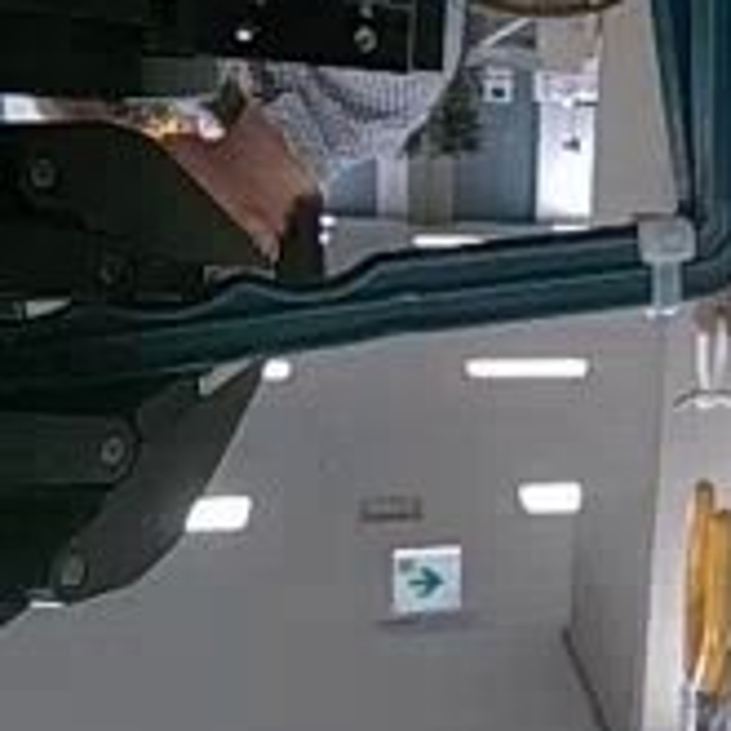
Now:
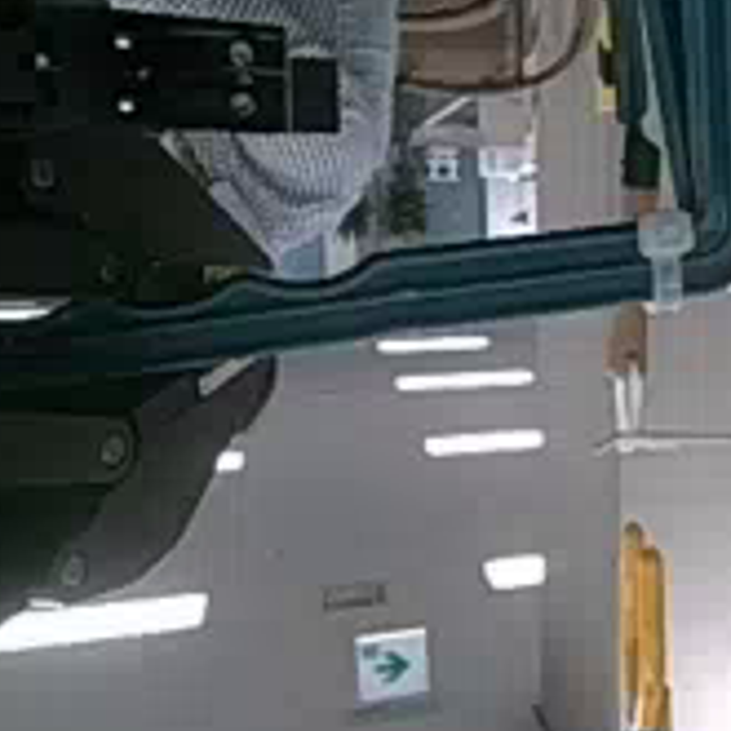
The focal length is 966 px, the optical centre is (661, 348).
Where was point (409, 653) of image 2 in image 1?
[443, 570]
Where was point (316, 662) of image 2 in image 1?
[351, 573]
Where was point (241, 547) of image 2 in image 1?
[284, 456]
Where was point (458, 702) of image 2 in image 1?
[487, 620]
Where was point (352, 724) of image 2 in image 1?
[381, 635]
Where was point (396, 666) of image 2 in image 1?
[430, 582]
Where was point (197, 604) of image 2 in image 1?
[240, 507]
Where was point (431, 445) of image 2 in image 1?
[472, 367]
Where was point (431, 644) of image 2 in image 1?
[465, 563]
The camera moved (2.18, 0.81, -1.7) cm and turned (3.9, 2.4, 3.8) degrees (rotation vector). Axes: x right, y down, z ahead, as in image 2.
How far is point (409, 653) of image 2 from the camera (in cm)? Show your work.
Match in image 1: (443, 570)
Lens distortion: small
Without the rotation = (443, 570) rotated by (-3.9, -2.4, -3.8) degrees = (413, 659)
Disparity in y = 659 - 653 = 6 px, too small to triangulate
Depth by eye ≈ 341.9 cm
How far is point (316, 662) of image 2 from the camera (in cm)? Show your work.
Match in image 1: (351, 573)
Lens distortion: small
Without the rotation = (351, 573) rotated by (-3.9, -2.4, -3.8) degrees = (318, 670)
Disparity in y = 670 - 662 = 8 px, too small to triangulate
Depth by eye ≈ 330.4 cm
